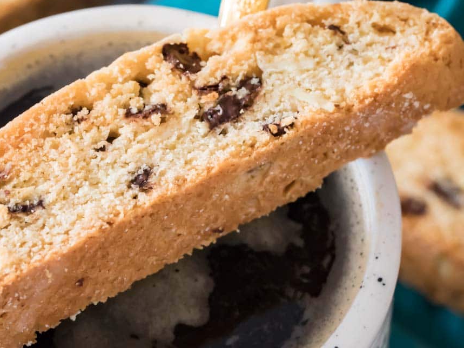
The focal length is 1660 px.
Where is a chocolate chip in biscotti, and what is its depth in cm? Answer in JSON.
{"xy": [233, 103], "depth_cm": 26.1}
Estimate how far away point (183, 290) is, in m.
0.277
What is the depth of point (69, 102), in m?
0.262
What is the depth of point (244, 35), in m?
0.264
